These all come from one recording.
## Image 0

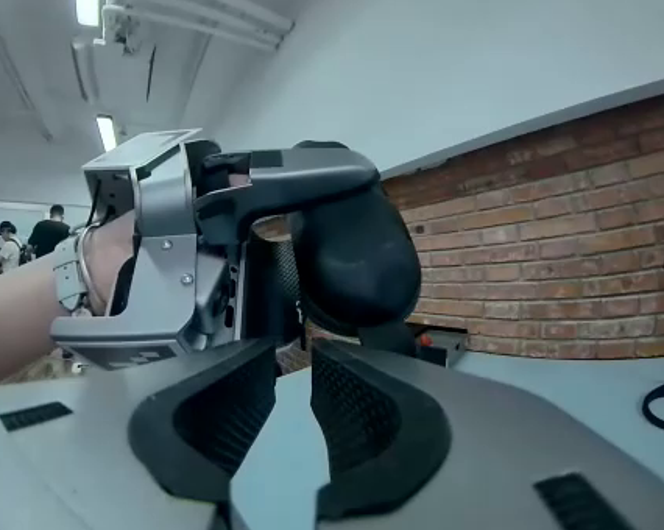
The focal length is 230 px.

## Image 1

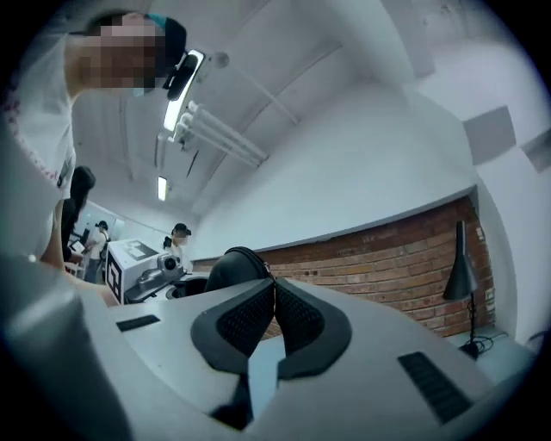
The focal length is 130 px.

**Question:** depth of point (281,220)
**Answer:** The distance from the camera to point (281,220) is 126.6 centimeters.

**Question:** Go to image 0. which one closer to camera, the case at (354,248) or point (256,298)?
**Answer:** Between the case at (354,248) and point (256,298), the one that comes first in depth is the case at (354,248).

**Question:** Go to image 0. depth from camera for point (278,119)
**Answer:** The distance between the lens and point (278,119) is 152.6 centimeters.

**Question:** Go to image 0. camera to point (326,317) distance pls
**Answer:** By my estimate, point (326,317) is 13.1 centimeters from the camera.

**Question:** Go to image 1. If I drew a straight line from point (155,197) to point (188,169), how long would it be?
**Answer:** Taking depth into account, point (155,197) and point (188,169) are 227.2 centimeters apart.

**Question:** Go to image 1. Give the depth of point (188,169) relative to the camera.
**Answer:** Point (188,169) is at a depth of 258.6 centimeters.

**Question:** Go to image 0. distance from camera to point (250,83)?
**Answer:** The distance from the camera to point (250,83) is 189.8 centimeters.

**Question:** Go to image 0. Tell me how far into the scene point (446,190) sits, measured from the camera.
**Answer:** The camera is separated from point (446,190) by 83.5 centimeters.

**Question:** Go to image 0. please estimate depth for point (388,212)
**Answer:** Point (388,212) has a depth from the camera of 13.8 centimeters.

